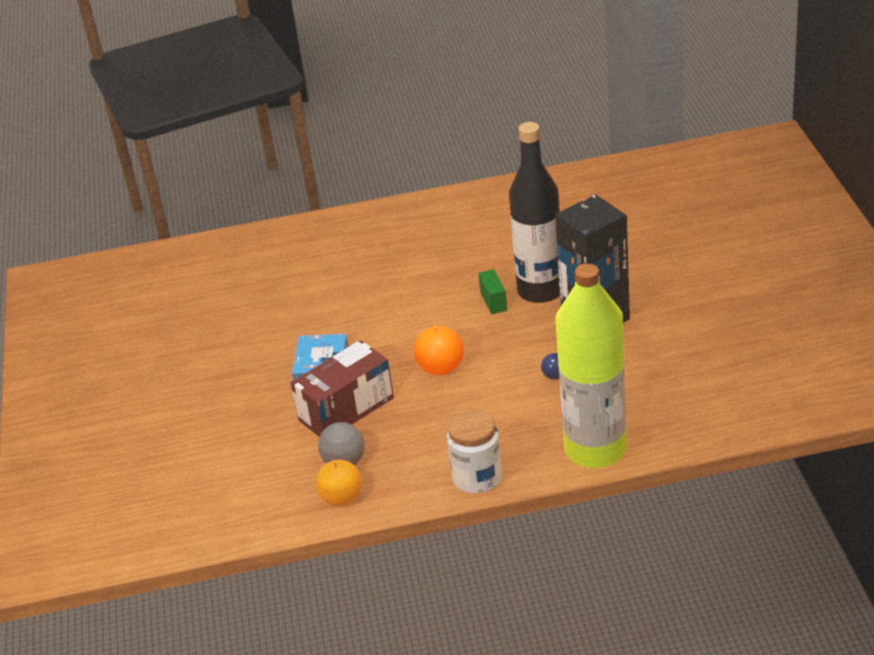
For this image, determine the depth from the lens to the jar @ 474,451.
2.14 metres.
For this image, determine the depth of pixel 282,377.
2.43 metres.
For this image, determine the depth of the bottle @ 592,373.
2.10 metres.
